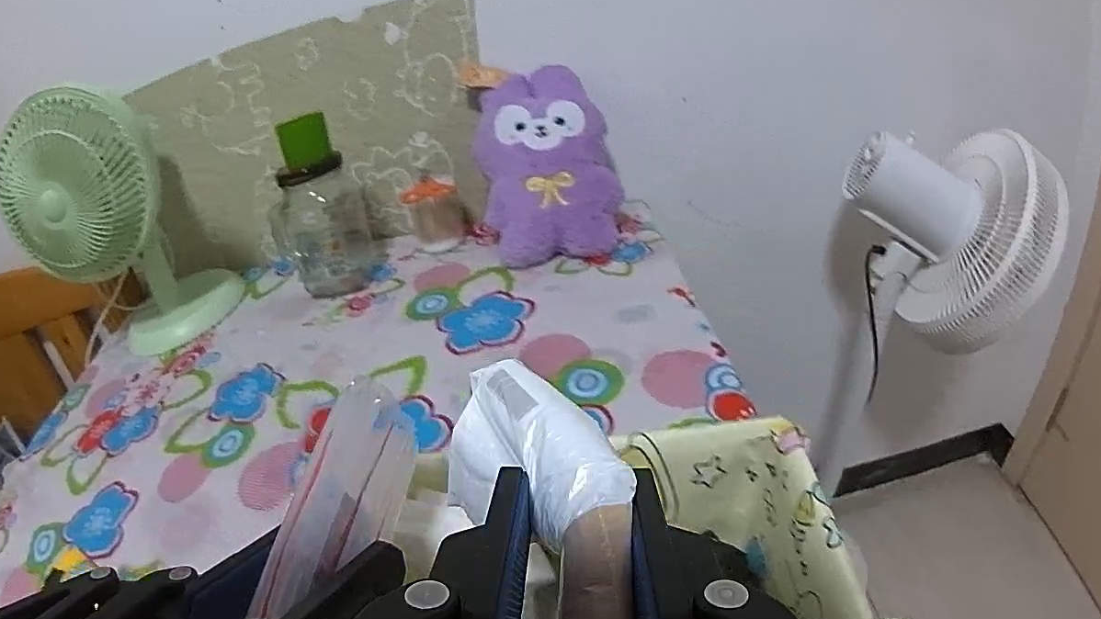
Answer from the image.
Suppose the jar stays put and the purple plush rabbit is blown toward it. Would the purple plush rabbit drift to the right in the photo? No.
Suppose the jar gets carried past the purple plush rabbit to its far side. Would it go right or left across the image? Right.
